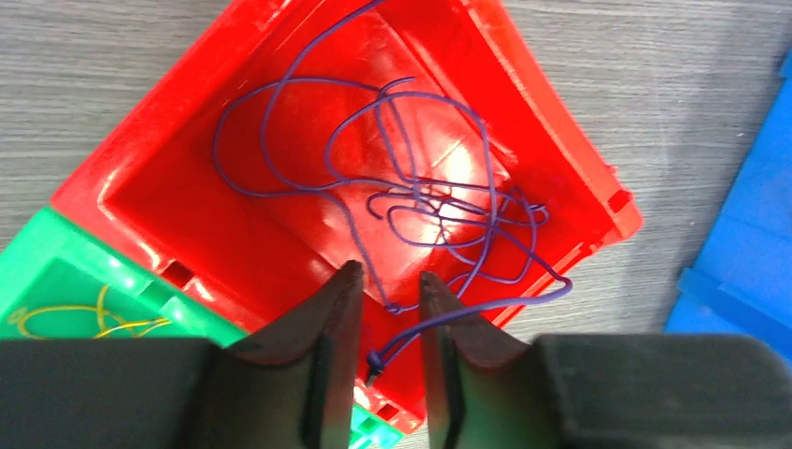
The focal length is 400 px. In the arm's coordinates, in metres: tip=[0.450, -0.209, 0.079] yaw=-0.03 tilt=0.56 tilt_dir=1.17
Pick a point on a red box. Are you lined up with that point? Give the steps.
Red box: pixel (248, 252)
Where the gripper would land: (362, 222)
Gap right in the picture ≈ -0.049 m
Gap up in the picture ≈ 0.009 m (measured parallel to the ground, though from here the point appears below the landing spot)
Picture right, in the arm's axes = (cos(yaw), sin(yaw)) = (cos(-0.03), sin(-0.03)) = (1.000, -0.030)
Picture up, in the arm's axes = (-sin(yaw), cos(yaw)) = (0.030, 1.000)
Move = gap right × picture right + gap up × picture up = -0.049 × (1.000, -0.030) + 0.009 × (0.030, 1.000) = (-0.049, 0.010) m
Goal = tip + move = (0.450, -0.209) + (-0.049, 0.010) = (0.401, -0.199) m
Distance to move = √((-0.049)² + 0.010²) = 0.050 m
Lined up (within 0.02 m)? 0.050 ≥ 0.02, so no
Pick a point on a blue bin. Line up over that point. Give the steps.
Blue bin: pixel (735, 285)
Where the gripper would land: (362, 222)
Gap right in the picture ≈ 0.216 m
Gap up in the picture ≈ -0.047 m
Picture right, in the arm's axes = (cos(yaw), sin(yaw)) = (cos(-0.03), sin(-0.03)) = (1.000, -0.030)
Picture up, in the arm's axes = (-sin(yaw), cos(yaw)) = (0.030, 1.000)
Move = gap right × picture right + gap up × picture up = 0.216 × (1.000, -0.030) + (-0.047) × (0.030, 1.000) = (0.215, -0.053) m
Goal = tip + move = (0.450, -0.209) + (0.215, -0.053) = (0.665, -0.262) m
Distance to move = √(0.215² + (-0.053)²) = 0.221 m
Lined up before moving (within 0.02 m)? 0.221 ≥ 0.02, so no
